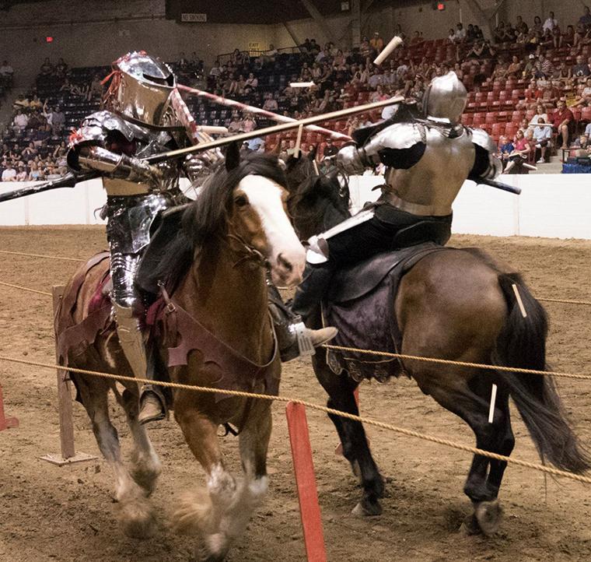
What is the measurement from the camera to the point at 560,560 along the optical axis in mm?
3877

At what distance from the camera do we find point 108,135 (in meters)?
4.27

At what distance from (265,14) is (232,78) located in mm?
3464

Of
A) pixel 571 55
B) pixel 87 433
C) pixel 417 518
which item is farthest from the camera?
pixel 571 55

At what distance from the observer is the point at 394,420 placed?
5961 millimetres

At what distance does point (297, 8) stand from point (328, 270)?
82.7ft

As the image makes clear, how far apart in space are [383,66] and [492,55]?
11.7 feet

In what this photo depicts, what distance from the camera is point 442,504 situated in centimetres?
462

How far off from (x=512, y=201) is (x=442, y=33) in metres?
12.8

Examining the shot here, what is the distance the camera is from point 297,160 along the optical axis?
12.3 feet

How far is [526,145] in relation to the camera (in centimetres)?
1501

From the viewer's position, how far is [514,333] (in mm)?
4176

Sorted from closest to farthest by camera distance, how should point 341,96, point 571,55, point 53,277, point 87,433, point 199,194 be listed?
point 199,194
point 87,433
point 53,277
point 571,55
point 341,96

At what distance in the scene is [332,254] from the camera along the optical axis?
196 inches

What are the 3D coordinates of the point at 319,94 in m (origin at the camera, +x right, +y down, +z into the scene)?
(0.66, -5.03, 23.72)

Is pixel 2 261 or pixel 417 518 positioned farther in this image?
pixel 2 261

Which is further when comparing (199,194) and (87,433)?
(87,433)

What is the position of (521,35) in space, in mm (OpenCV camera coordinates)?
(5301, -5758, 20594)

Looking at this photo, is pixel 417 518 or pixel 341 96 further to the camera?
pixel 341 96

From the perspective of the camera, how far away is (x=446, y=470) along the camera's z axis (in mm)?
5102

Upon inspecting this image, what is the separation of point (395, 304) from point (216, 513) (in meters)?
1.52

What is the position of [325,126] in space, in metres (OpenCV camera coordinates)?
(0.66, -3.39, 19.30)

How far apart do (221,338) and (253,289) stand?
0.27 metres
